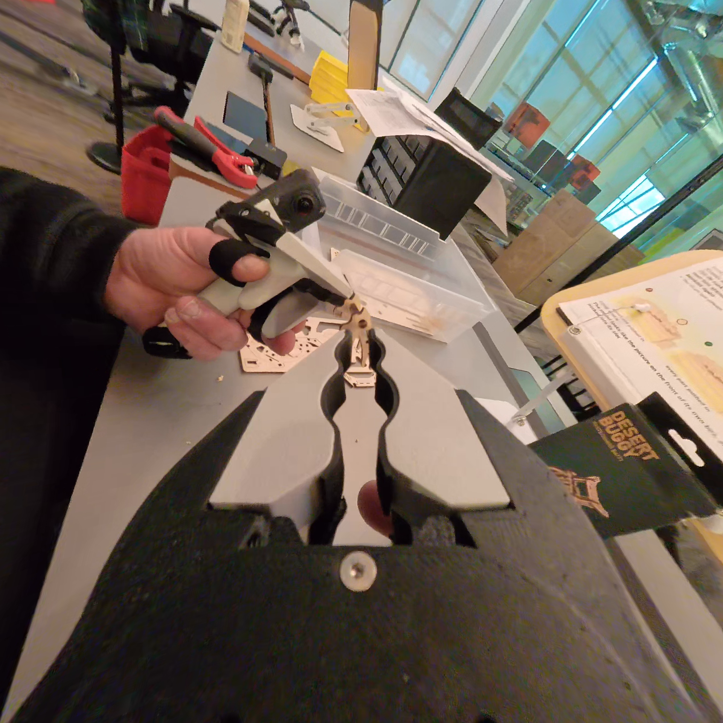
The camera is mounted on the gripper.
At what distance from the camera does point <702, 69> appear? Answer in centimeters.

Seen from the camera, point <702, 69> lies at a depth of 356.1 cm.

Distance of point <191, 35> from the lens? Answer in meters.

The distance from the camera to point <191, 35> is 1.405 m.

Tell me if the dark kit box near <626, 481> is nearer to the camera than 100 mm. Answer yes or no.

no

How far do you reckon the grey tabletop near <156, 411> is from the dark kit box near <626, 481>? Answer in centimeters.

The distance of the grey tabletop near <156, 411> from the dark kit box near <626, 481> is about 39.6 cm.

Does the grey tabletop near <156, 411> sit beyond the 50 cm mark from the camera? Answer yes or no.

no

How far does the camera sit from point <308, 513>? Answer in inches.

The camera sees point <308, 513> at a depth of 2.8 in.

